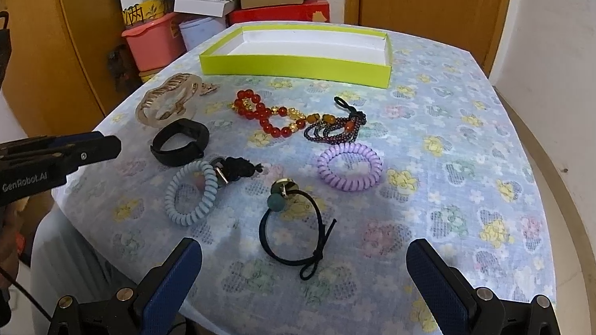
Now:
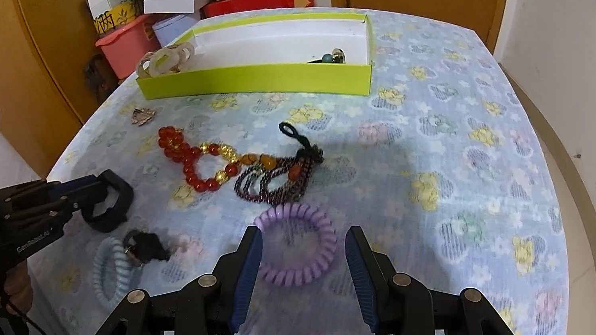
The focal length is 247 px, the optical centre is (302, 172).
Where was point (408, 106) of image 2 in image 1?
[418, 98]
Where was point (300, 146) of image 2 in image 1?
[350, 112]
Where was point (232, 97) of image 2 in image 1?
[287, 81]
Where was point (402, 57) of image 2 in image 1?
[412, 67]
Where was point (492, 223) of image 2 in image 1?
[480, 168]
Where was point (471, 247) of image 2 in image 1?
[467, 179]
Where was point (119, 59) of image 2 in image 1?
[142, 52]
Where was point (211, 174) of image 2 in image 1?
[284, 125]
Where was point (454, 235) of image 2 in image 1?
[455, 171]
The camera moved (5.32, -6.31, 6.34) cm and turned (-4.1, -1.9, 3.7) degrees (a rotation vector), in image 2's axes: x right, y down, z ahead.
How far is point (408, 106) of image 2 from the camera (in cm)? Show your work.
Same point in image 1: (418, 98)
Lens distortion: too large to triangulate
Depth by eye: about 20.1 cm
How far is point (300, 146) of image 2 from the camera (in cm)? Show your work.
Same point in image 1: (350, 112)
Lens distortion: small
With the camera's turn undone = (350, 112) rotated by (4.1, 1.9, -3.7) degrees = (355, 89)
Parallax in y = 89 - 146 = -57 px
Pixels from centre = 89 - 172 = -83 px
Depth = (focal length * move down - pixels from centre * move ahead) / parallax = (247 * (-6.31) - (-83) * 6.34) / (-57) = (-1558.57 - (-526.22)) / (-57) = -1032.35 / (-57) = 18.1 cm
